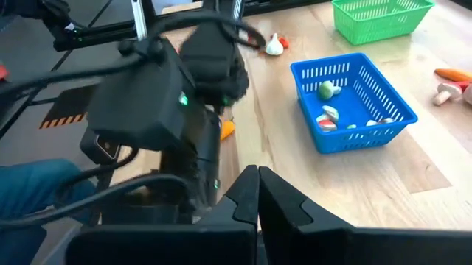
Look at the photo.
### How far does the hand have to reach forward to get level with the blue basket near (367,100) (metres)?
0.252m

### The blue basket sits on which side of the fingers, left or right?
Right

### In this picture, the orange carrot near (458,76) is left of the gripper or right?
Right

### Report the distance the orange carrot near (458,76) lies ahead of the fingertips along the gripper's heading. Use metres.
0.282m

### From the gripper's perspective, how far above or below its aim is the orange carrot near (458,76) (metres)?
Up: 0.011m

